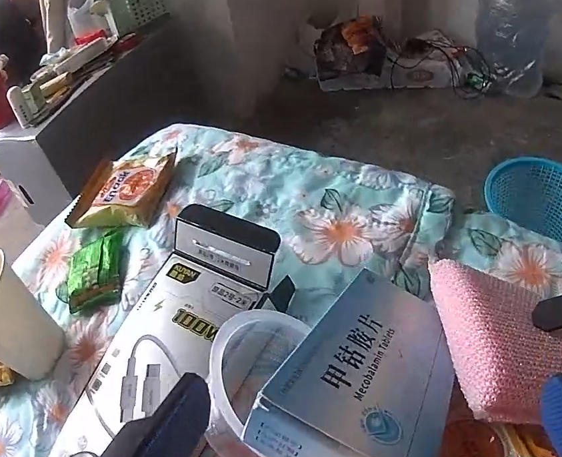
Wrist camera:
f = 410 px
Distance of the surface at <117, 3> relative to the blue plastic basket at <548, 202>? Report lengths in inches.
46.5 in
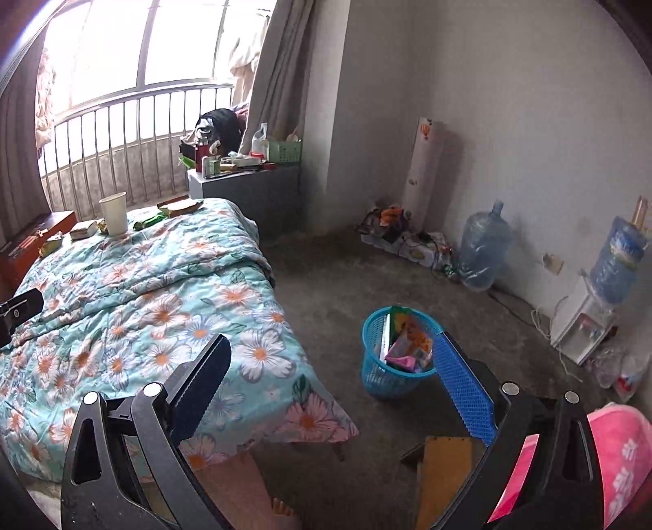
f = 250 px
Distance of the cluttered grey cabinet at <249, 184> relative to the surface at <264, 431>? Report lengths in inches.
45.7 in
